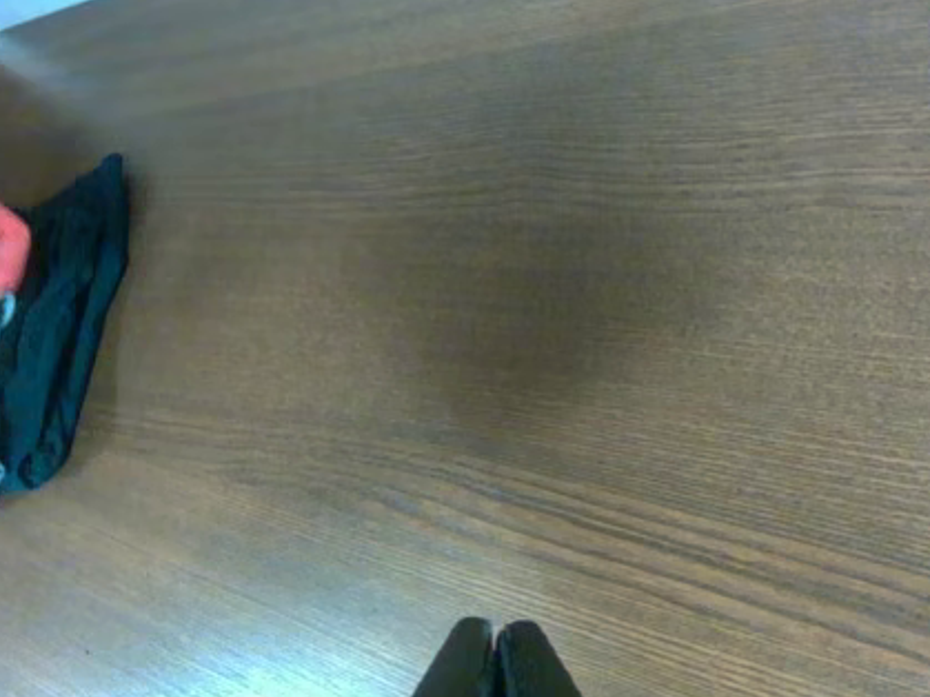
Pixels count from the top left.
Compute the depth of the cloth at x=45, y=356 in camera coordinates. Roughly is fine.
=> ~0.53 metres.
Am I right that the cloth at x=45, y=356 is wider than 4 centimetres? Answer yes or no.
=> Yes.
